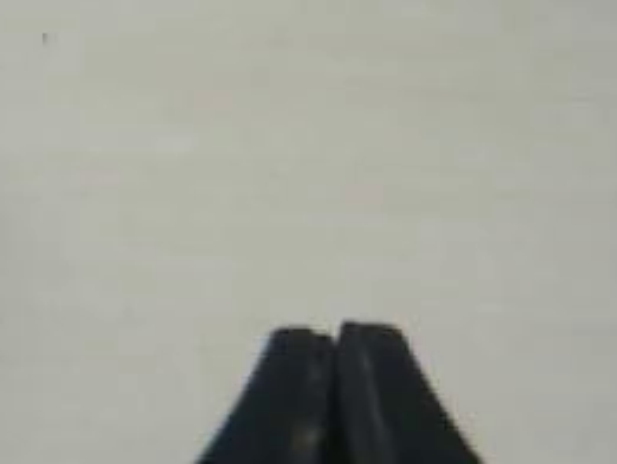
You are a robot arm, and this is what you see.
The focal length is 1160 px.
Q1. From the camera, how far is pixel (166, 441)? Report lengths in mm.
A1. approx. 337 mm

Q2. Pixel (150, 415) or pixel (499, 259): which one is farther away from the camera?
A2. pixel (499, 259)

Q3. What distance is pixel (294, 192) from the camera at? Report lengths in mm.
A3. approx. 428 mm

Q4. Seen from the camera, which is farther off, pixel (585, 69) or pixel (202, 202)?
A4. pixel (585, 69)

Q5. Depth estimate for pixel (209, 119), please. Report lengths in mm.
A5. approx. 457 mm

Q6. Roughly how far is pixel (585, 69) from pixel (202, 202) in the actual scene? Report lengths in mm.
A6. approx. 199 mm

